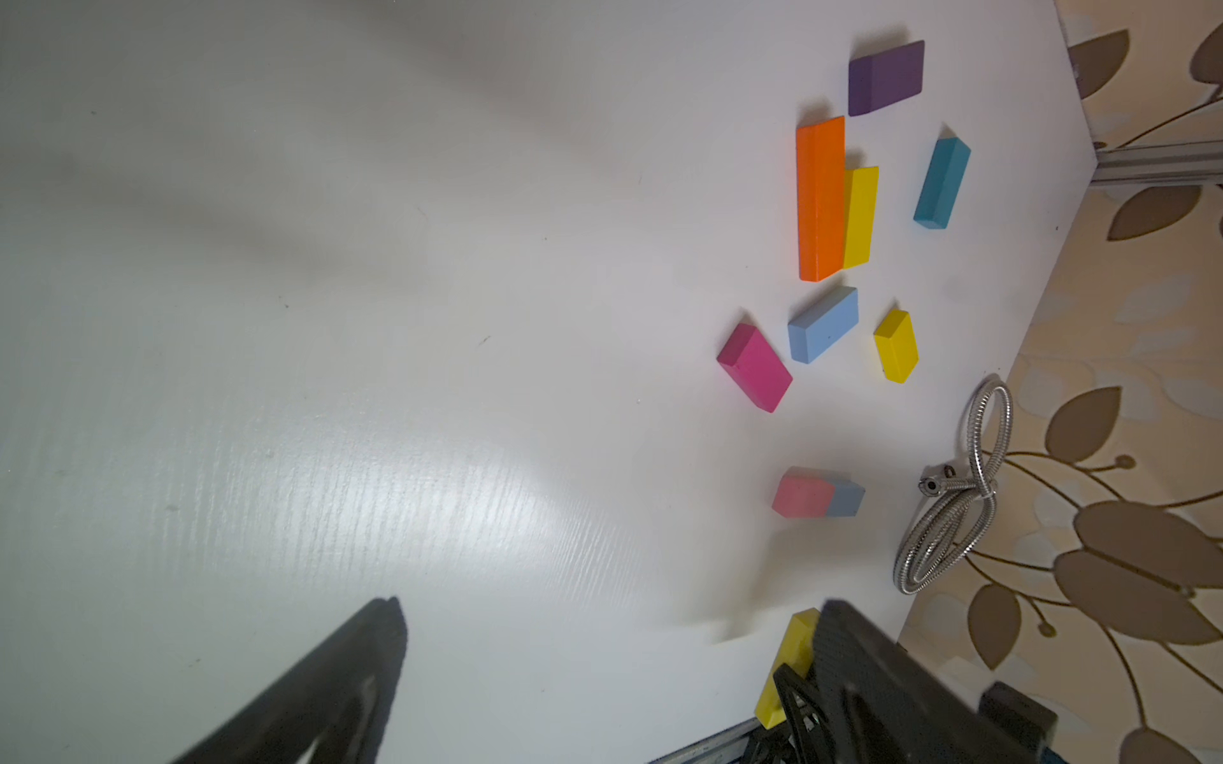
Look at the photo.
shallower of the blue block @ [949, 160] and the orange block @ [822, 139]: the orange block
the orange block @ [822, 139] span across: 3 centimetres
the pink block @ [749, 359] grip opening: 3 centimetres
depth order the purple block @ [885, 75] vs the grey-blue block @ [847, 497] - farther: the grey-blue block
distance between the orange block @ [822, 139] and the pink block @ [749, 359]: 13 centimetres
